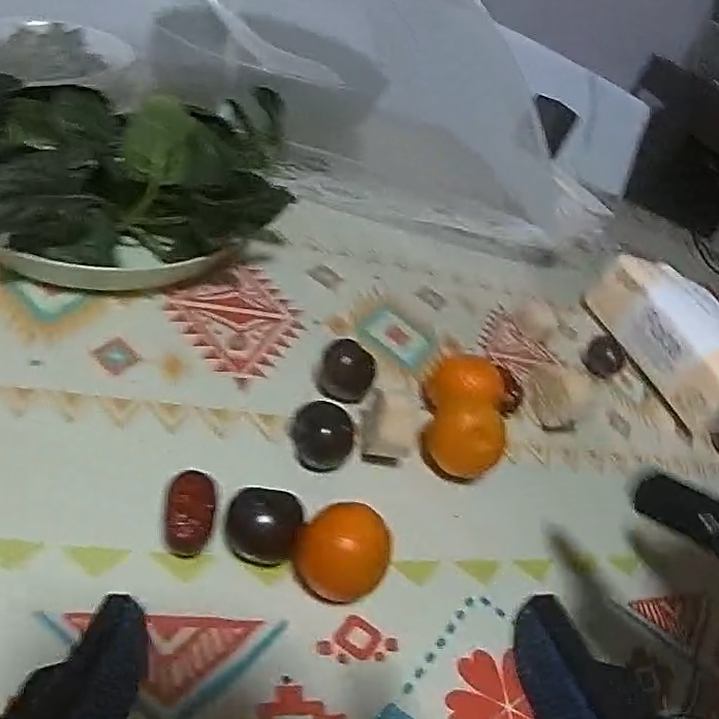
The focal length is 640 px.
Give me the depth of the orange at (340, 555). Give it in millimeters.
205 mm.

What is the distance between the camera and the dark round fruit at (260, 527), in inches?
The camera is 8.4 in from the dark round fruit at (260, 527).

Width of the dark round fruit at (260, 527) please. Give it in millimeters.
Probably around 25 mm.

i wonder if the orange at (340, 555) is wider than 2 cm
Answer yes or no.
Yes

